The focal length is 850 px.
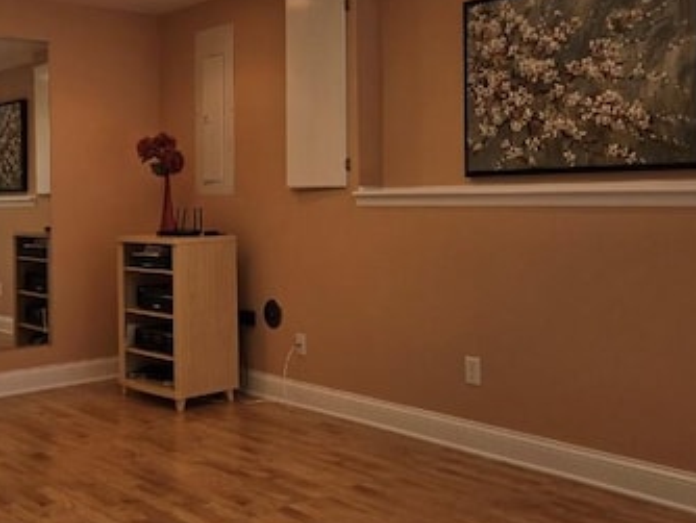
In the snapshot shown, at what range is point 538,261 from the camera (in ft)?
12.1

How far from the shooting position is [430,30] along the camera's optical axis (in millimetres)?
4050

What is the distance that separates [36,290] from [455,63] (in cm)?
273

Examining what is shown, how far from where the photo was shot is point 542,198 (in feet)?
11.9

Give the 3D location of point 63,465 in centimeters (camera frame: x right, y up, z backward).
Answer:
(-119, -86, -351)

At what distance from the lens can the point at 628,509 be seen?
3.29m

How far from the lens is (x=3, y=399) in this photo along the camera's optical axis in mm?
4651

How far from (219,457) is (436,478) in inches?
35.8

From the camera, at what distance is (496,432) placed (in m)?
3.86

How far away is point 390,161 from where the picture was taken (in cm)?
426

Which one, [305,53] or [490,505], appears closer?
[490,505]

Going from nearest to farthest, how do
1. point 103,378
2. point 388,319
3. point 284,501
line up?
point 284,501
point 388,319
point 103,378

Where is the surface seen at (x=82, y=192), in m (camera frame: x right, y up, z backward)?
(-1.62, 0.42, -5.02)

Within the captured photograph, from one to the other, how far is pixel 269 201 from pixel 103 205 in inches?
45.2

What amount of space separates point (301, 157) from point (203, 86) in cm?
102

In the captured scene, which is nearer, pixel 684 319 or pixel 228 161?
pixel 684 319

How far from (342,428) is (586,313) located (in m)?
1.33

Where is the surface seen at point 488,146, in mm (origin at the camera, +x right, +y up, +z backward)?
(605, 507, -3817)

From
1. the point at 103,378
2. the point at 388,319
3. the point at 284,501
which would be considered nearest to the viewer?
the point at 284,501

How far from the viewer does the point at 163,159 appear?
4.79 meters

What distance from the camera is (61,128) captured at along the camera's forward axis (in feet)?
16.0

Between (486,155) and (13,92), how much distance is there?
107 inches
